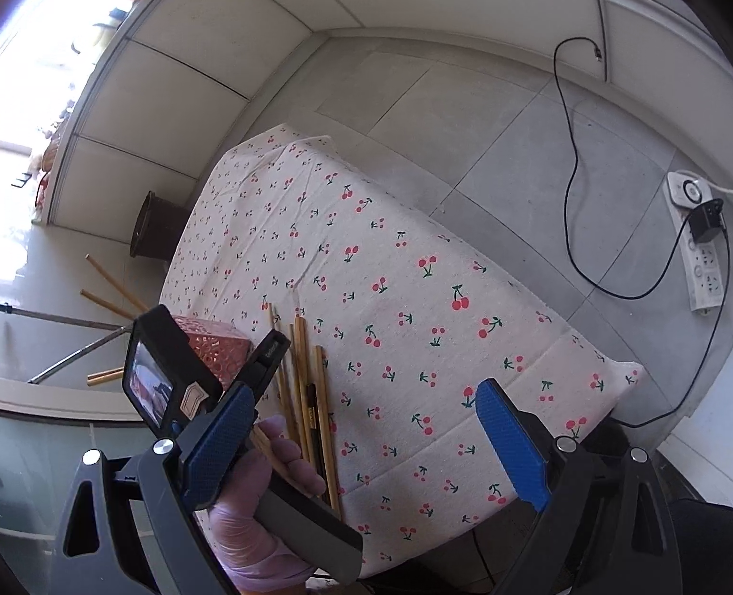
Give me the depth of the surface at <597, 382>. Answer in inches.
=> About 5.3 inches from the camera.
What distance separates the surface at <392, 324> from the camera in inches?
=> Approximately 8.8 inches.
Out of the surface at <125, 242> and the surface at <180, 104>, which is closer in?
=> The surface at <180, 104> is closer to the camera.
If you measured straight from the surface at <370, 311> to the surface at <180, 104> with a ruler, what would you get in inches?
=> Somewhere around 45.7 inches.
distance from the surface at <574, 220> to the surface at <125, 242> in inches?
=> roughly 60.7 inches
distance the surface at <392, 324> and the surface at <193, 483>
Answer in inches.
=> Straight line: 7.1 inches.
